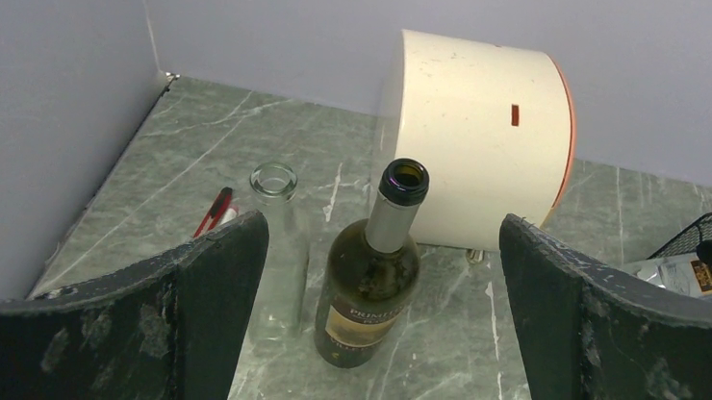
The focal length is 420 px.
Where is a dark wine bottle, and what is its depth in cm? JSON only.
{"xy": [373, 261], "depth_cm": 29.8}
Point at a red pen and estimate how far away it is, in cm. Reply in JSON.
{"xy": [220, 205], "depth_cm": 52.1}
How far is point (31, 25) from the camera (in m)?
0.396
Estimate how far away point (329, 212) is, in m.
0.561
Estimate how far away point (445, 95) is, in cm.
38.4
